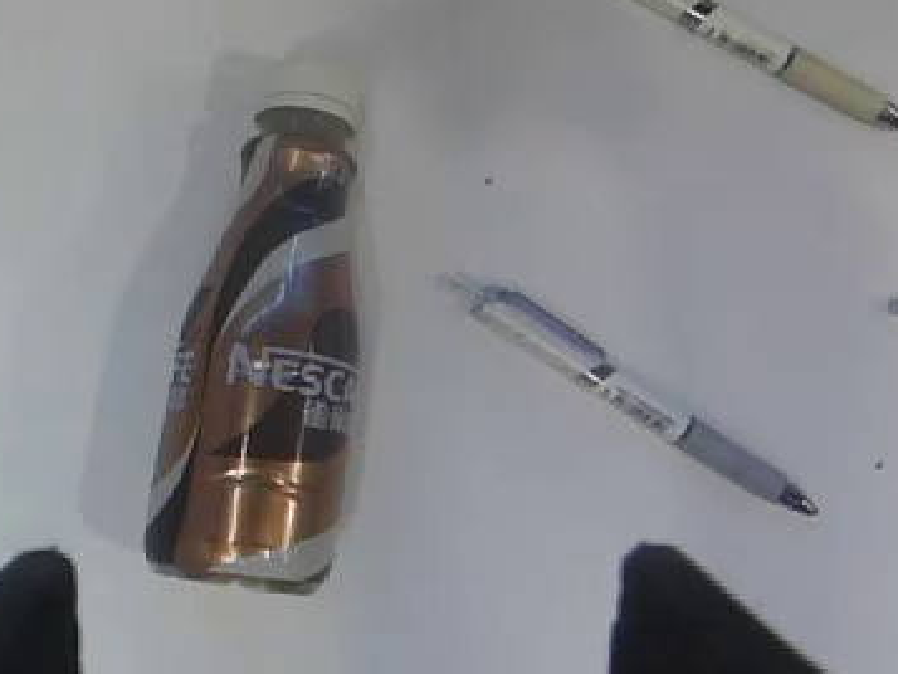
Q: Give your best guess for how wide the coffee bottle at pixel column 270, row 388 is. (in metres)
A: About 0.055 m
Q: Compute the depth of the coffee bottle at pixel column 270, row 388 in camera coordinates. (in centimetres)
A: About 35.6 cm
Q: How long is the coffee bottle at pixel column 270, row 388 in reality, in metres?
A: About 0.145 m
